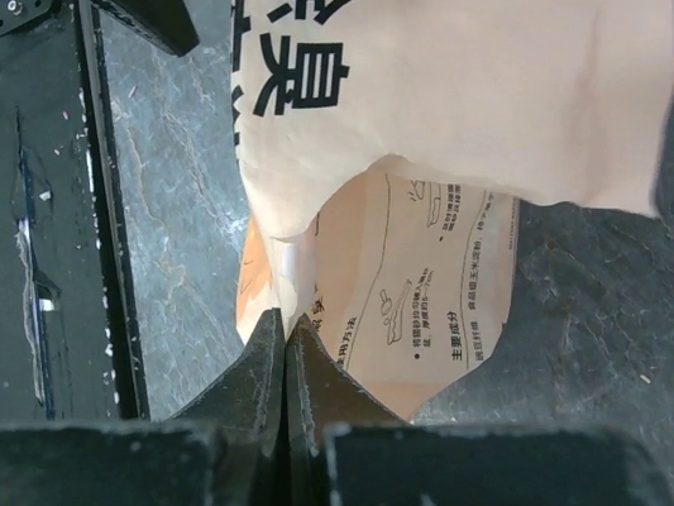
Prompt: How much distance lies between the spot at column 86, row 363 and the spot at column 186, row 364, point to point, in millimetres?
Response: around 80 millimetres

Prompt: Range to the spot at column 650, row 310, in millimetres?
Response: around 267 millimetres

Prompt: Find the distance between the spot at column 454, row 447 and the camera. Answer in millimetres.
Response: around 34 millimetres

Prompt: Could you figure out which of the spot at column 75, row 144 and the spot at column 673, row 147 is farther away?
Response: the spot at column 75, row 144

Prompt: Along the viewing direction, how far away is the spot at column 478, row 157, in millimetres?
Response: around 129 millimetres

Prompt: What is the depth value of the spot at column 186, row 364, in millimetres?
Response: around 339 millimetres

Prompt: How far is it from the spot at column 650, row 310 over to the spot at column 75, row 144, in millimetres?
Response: around 376 millimetres

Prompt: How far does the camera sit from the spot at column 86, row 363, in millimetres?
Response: around 361 millimetres

